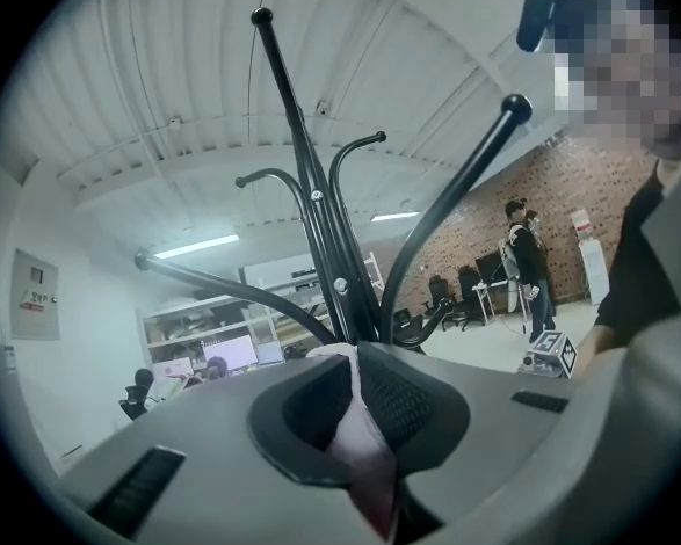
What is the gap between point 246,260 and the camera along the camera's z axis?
309.2cm

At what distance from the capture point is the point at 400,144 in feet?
5.733

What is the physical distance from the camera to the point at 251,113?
3.207 feet

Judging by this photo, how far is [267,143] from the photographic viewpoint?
4.336 feet

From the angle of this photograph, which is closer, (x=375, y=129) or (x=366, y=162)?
(x=375, y=129)

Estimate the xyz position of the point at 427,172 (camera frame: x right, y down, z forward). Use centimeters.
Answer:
(129.5, -151.1, 220.5)

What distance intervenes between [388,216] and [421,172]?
101.3 centimetres

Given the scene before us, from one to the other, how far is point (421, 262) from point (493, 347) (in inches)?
111.37

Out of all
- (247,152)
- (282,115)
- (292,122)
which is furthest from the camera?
(247,152)

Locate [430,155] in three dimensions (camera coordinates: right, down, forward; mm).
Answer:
(1301, -1702, 2046)

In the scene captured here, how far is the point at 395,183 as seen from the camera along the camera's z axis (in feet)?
8.431

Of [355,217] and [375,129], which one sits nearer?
[375,129]

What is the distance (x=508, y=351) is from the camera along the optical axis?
1.782 metres

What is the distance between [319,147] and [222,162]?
37.14 inches

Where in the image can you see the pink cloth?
(369, 456)

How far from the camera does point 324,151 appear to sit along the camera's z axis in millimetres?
1567

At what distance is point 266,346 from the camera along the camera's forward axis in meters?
1.823

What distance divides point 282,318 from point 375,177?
243.1 cm
